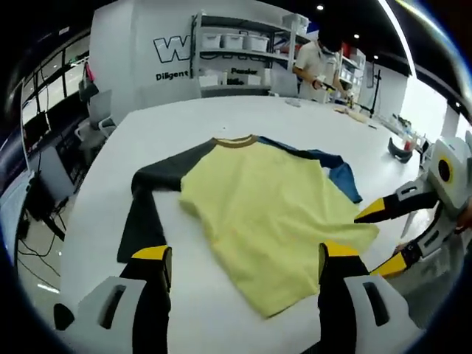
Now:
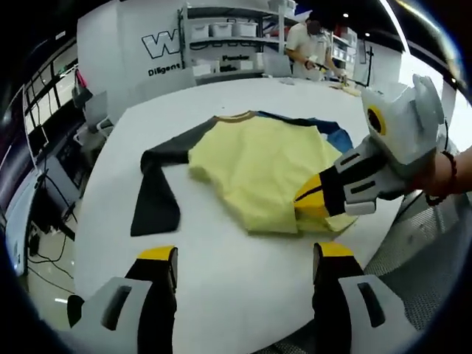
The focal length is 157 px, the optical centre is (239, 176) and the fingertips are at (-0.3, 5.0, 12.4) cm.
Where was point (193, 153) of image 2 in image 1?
[186, 181]
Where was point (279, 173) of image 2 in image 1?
[273, 215]
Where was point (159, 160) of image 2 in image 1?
[150, 184]
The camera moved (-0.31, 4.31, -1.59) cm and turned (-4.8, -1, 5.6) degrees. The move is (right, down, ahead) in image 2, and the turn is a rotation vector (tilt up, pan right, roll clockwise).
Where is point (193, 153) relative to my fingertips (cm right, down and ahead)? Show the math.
In image 1: (186, 181)
Lens distortion: too large to triangulate
Depth ≈ 30.6 cm
Right of the camera ≈ -9.3 cm
Down from the camera ≈ -4.9 cm
From the fingertips = (right, down, depth) − fingertips = (-9.3, -4.9, 30.6) − (-0.3, 5.0, 12.4) = (-9.0, -9.9, 18.2) cm
If I closed now, would that point be between the fingertips? no
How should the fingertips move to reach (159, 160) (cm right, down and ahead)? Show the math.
In image 1: (150, 184)
Lens distortion: too large to triangulate
Depth ≈ 29.0 cm
Right of the camera ≈ -16.4 cm
Down from the camera ≈ -3.4 cm
From the fingertips = (right, down, depth) − fingertips = (-16.4, -3.4, 29.0) − (-0.3, 5.0, 12.4) = (-16.1, -8.4, 16.6) cm
If I closed now, would that point be between the fingertips? no
